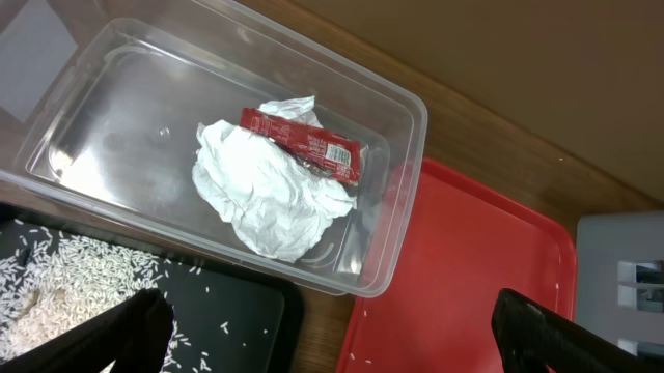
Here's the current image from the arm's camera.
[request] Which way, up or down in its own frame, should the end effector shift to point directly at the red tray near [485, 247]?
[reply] down
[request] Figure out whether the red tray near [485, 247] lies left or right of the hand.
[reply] right
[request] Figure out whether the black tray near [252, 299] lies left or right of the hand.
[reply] left
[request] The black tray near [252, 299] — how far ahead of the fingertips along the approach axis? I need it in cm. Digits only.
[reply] 16.6
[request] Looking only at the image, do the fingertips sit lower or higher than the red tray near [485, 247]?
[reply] lower
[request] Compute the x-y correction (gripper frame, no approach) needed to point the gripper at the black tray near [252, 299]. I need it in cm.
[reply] left: 7.5; down: 16.2
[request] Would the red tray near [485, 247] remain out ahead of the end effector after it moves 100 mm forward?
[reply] yes
